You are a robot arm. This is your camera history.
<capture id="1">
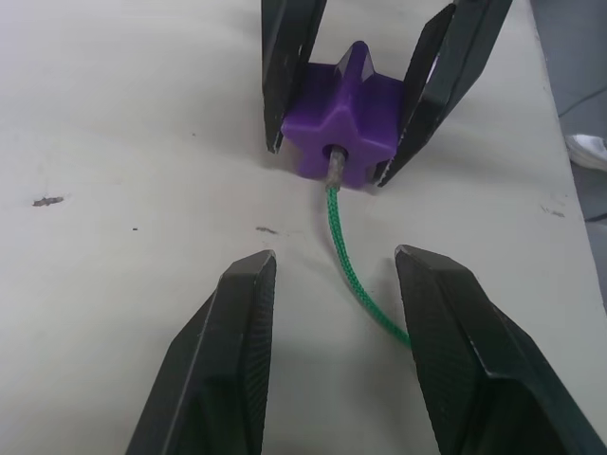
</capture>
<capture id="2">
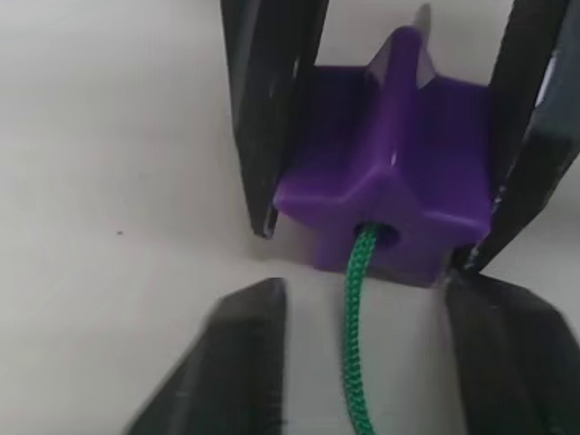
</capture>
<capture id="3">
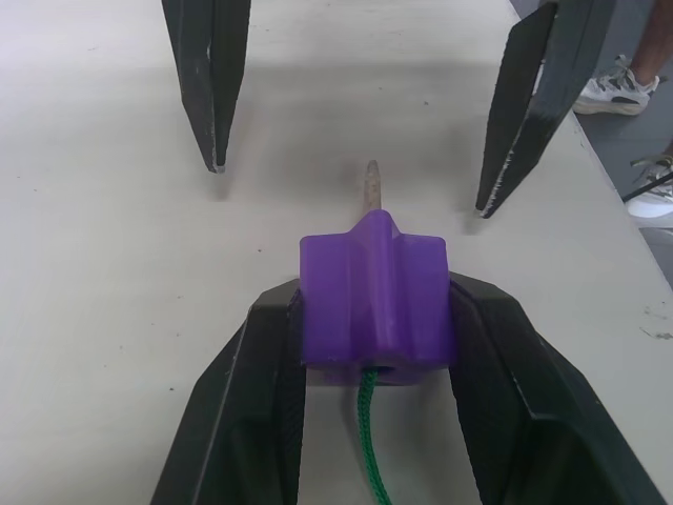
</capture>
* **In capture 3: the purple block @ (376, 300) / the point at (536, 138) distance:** 0.05 m
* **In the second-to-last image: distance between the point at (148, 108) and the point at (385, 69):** 0.05 m
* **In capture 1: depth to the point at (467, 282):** 0.07 m
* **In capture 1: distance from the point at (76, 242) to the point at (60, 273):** 0.01 m
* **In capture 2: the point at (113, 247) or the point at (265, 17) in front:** the point at (265, 17)
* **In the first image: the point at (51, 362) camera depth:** 0.08 m
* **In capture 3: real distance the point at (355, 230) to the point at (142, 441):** 0.06 m
